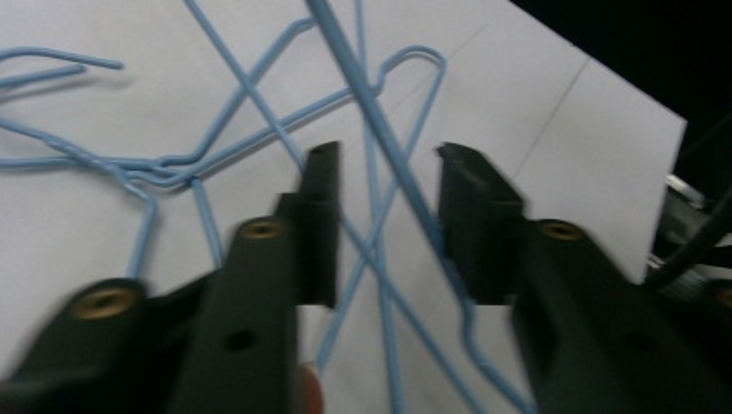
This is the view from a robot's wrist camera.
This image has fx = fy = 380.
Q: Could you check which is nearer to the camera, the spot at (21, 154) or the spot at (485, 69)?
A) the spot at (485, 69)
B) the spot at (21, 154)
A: B
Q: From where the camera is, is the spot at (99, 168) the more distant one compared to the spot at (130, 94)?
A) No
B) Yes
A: A
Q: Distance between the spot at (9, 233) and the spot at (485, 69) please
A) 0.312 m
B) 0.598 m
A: A
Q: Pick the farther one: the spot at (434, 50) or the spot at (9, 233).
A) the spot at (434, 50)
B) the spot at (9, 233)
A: A
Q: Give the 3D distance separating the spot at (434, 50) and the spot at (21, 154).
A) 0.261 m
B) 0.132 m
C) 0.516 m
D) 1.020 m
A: A
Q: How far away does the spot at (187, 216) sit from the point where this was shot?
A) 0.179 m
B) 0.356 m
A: A
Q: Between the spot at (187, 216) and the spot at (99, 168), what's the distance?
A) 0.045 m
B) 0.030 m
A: A
